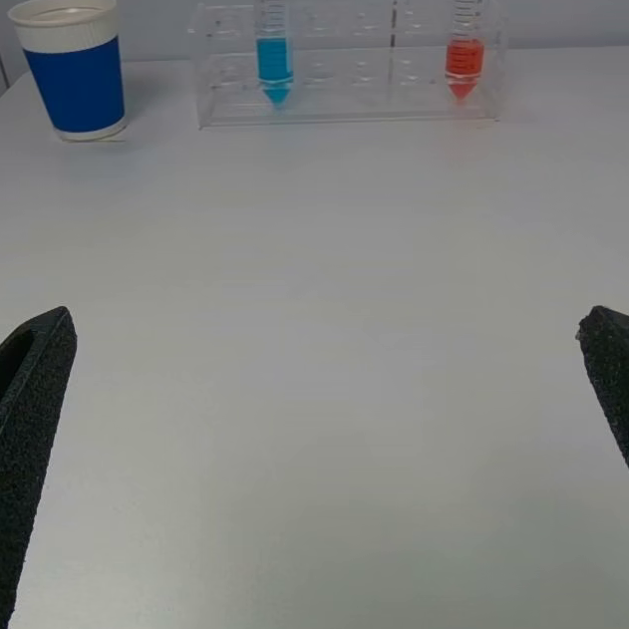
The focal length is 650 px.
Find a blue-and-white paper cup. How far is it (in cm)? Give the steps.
Position in the image: (66, 22)
Endpoints: (32, 71), (120, 63)
Span in pixels = √((120 − 32)² + (71 − 63)²) = 88 px
Physical span ≈ 6.5 cm
Distance from the camera = focal length × physical span / span in pixels = 650 × 6.5 / 88 = 48.0 cm
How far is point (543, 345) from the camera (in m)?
0.31
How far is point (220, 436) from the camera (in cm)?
27.3
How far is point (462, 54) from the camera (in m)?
0.49
